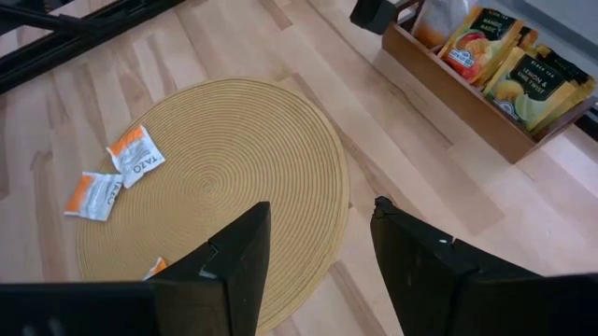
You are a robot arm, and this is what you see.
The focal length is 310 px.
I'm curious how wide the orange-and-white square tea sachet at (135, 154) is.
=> around 6.3 centimeters
